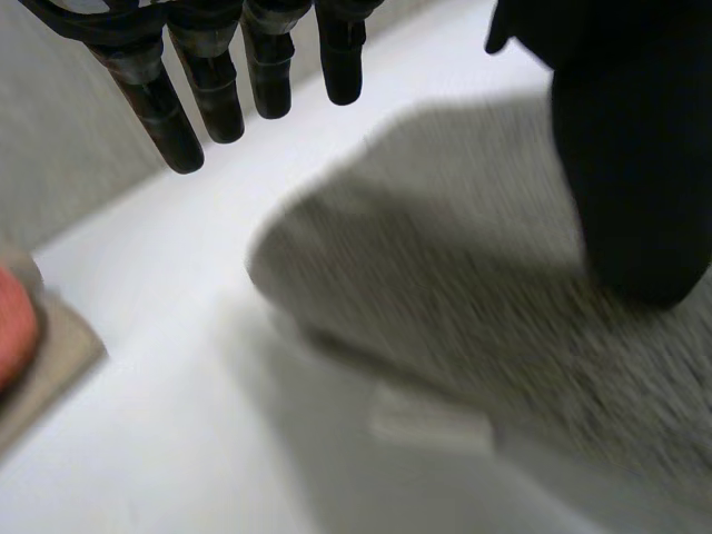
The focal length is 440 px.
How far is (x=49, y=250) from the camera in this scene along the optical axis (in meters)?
0.533

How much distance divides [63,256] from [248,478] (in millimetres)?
435

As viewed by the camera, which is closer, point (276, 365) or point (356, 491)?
point (356, 491)

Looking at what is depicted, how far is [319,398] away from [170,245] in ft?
0.803

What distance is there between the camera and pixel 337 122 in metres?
0.457

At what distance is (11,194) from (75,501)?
0.497m

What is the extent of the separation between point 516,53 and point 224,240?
318 mm

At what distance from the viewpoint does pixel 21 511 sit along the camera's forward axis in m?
0.201

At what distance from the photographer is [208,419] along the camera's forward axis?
201mm

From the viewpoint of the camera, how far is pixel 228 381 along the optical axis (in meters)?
0.215

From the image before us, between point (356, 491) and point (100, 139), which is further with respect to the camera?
point (100, 139)

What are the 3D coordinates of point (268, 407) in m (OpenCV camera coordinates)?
(-0.039, 0.061, 0.194)

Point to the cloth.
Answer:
[477,290]

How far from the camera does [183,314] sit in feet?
0.912

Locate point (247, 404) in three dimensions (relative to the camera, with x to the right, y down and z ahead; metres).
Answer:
(-0.050, 0.061, 0.199)

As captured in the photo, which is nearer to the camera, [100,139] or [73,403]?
[73,403]

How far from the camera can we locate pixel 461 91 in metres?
0.384

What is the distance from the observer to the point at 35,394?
254 mm
